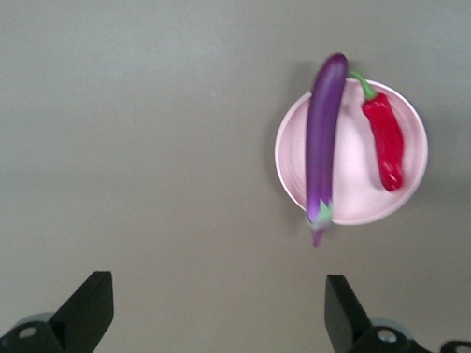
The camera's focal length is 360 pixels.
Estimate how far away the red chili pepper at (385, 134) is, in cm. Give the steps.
Actual size ~ 13.6 cm
Edges: (373, 90), (400, 188)
Apparent size = sqrt((400 - 373)**2 + (188 - 90)**2) = 102 px
Distance from the camera = focal length * actual size / apparent size = 360 * 13.6 / 102 = 48.0 cm
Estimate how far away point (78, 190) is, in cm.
57.1
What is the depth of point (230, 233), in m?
0.56
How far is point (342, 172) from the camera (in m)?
0.51
